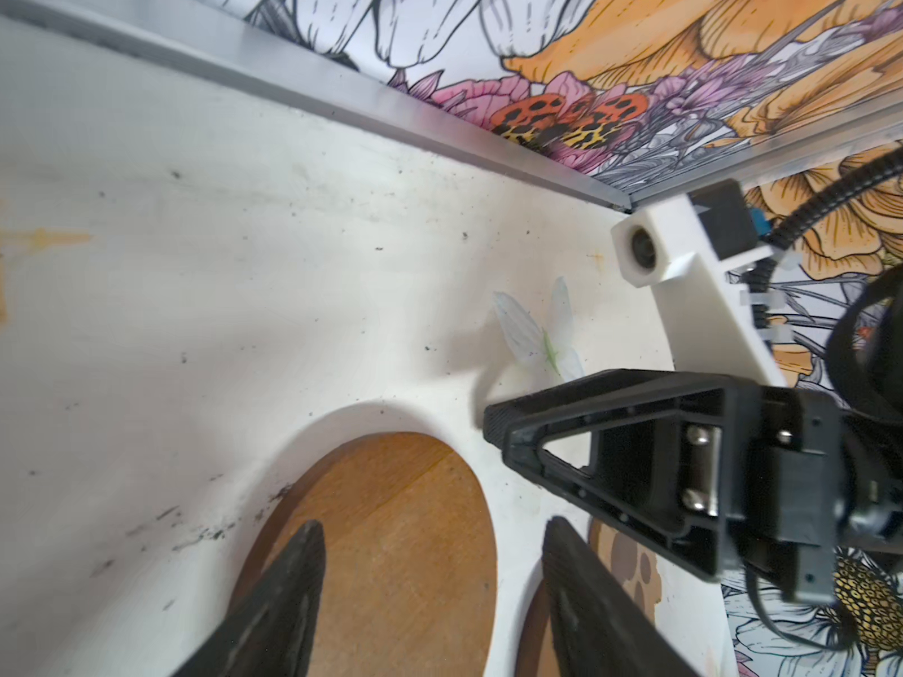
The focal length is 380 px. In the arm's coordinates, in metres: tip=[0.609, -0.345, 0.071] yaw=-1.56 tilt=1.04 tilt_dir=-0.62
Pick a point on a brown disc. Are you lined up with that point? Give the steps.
Brown disc: at (391, 495)
Going straight down, the gripper lands at: (344, 527)
Offset right in the picture ≈ 0.018 m
Offset up in the picture ≈ 0.008 m
Picture right, in the arm's axes = (cos(yaw), sin(yaw)) = (cos(-1.56), sin(-1.56)) = (0.011, -1.000)
Picture up, in the arm's axes = (-sin(yaw), cos(yaw)) = (1.000, 0.011)
Move = offset right × picture right + offset up × picture up = 0.018 × (0.011, -1.000) + 0.008 × (1.000, 0.011) = (0.008, -0.018) m
New position = tip + move = (0.609, -0.345) + (0.008, -0.018) = (0.617, -0.363) m
Length of the move = √(0.008² + (-0.018)²) = 0.01970 m
Lined up (within 0.02 m)? 0.01970 < 0.02, so yes
